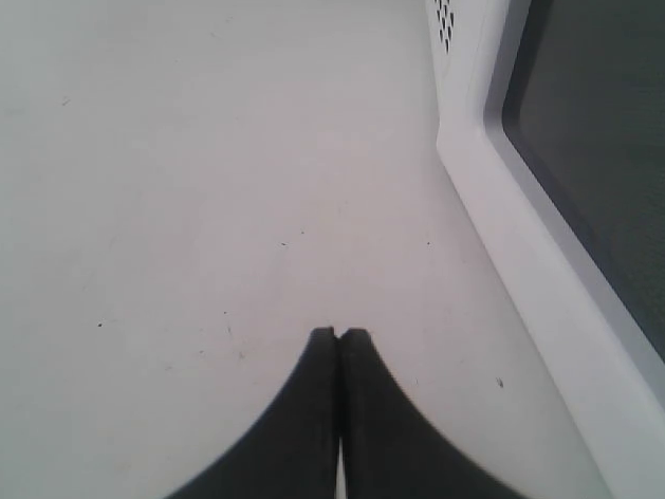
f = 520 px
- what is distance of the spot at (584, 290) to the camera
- The spot at (584, 290) sits about 21.7 cm away.
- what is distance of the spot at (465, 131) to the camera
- The spot at (465, 131) sits about 31.2 cm away.
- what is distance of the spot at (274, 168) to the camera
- The spot at (274, 168) sits about 37.7 cm away.
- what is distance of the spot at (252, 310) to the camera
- The spot at (252, 310) sits about 28.7 cm away.
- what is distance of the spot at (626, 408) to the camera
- The spot at (626, 408) sits about 19.6 cm away.
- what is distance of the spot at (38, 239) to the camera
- The spot at (38, 239) sits about 32.4 cm away.
